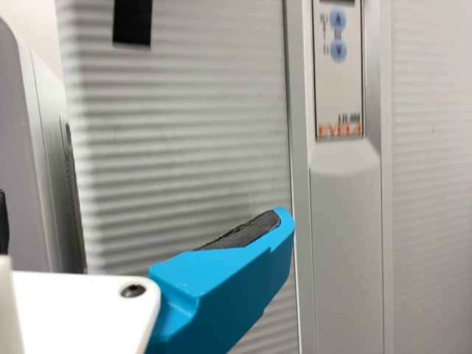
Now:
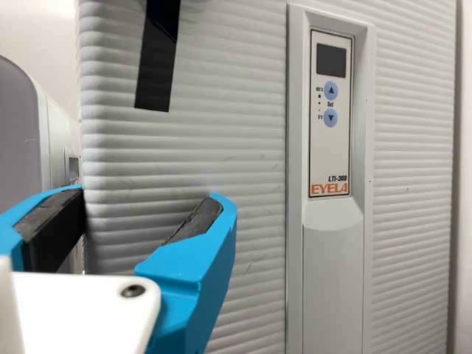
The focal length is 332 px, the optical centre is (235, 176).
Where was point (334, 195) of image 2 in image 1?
[345, 137]
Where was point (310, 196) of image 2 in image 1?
[317, 136]
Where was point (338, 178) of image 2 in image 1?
[349, 119]
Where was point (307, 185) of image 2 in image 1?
[313, 123]
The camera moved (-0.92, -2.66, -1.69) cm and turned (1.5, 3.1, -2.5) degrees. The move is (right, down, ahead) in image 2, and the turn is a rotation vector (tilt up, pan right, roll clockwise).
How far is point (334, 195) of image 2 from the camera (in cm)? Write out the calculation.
In image 1: (345, 137)
Lens distortion: small
With the camera's turn undone = (345, 137) rotated by (-1.5, -3.1, 2.5) degrees = (327, 151)
Shift in y = 151 − 195 = -44 px
Pixels from centre = 151 − 176 = -25 px
Depth = (focal length × move down − pixels from centre × move ahead) / shift = (332 × (-2.66) − (-25) × (-1.69)) / (-44) = (-883.12 − 42.25) / (-44) = -925.37 / (-44) = 21.0 cm
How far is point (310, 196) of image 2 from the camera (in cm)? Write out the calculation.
In image 1: (317, 136)
Lens distortion: small
With the camera's turn undone = (317, 136) rotated by (-1.5, -3.1, 2.5) degrees = (299, 148)
Shift in y = 148 − 196 = -48 px
Pixels from centre = 148 − 176 = -28 px
Depth = (focal length × move down − pixels from centre × move ahead) / shift = (332 × (-2.66) − (-28) × (-1.69)) / (-48) = (-883.12 − 47.32) / (-48) = -930.44 / (-48) = 19.4 cm
